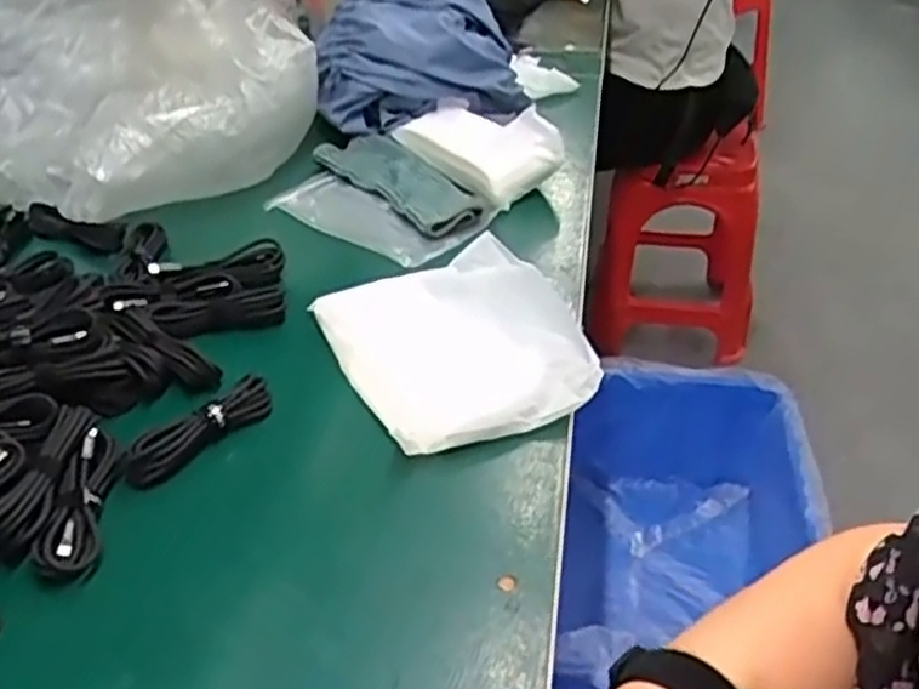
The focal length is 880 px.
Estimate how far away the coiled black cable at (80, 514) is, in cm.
53.8
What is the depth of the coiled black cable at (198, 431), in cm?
59.4
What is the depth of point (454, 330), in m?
0.638
